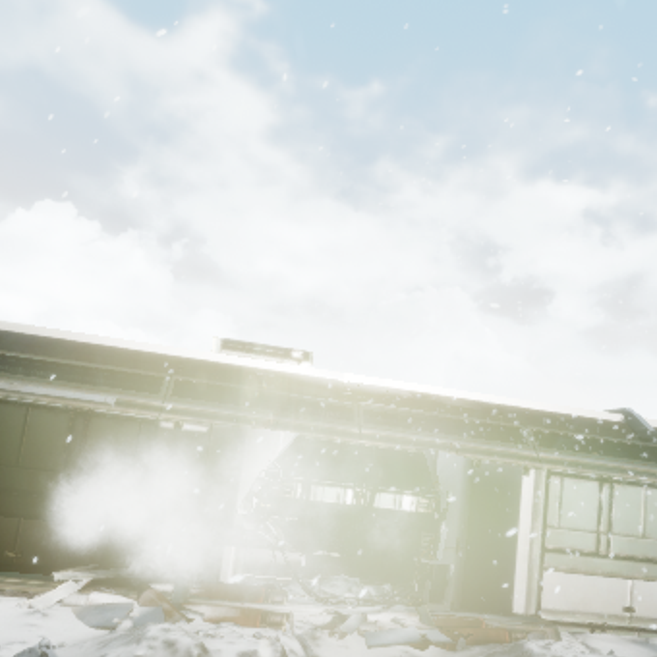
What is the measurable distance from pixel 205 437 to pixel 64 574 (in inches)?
119

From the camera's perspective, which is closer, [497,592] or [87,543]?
[87,543]

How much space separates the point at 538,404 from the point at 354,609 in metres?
7.82

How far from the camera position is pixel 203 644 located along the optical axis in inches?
247

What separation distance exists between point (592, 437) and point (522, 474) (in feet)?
8.05

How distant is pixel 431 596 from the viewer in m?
10.6

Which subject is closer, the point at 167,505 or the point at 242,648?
the point at 242,648

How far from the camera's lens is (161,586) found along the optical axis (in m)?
9.23

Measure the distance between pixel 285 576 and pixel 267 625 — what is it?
6.50 meters

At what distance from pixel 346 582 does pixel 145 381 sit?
7.53m

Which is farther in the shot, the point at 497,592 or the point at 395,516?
the point at 395,516

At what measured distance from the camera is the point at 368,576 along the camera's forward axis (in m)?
16.2

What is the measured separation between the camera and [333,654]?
26.6ft

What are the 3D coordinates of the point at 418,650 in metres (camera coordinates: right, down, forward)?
(1.34, 4.85, 8.65)

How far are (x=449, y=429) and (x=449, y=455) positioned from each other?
252 inches

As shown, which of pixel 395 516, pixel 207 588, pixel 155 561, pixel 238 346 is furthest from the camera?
pixel 395 516

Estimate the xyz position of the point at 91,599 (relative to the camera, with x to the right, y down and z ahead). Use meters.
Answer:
(-3.37, 3.93, 8.48)

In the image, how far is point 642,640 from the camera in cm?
1055

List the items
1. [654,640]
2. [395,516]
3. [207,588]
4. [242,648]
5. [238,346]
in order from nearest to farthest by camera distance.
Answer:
[242,648] < [207,588] < [654,640] < [238,346] < [395,516]

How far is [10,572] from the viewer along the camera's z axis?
9354 millimetres

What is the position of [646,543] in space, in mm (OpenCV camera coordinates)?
(6079, 4187, 11218)

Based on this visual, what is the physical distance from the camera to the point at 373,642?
824cm

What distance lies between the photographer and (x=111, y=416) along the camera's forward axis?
10228mm
